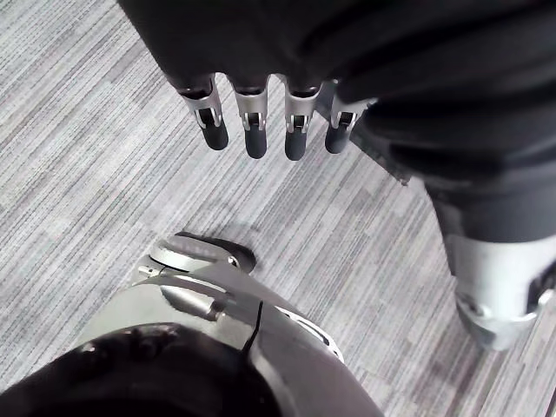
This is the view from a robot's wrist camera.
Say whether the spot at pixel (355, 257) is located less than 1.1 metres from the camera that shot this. yes
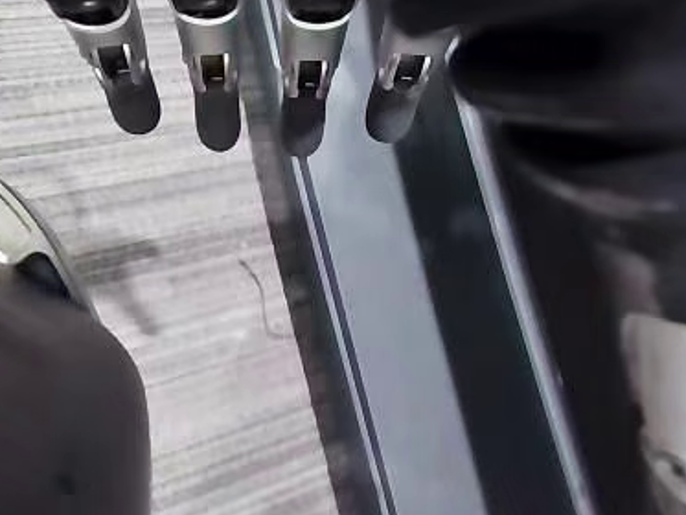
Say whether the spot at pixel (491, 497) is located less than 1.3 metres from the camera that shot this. yes
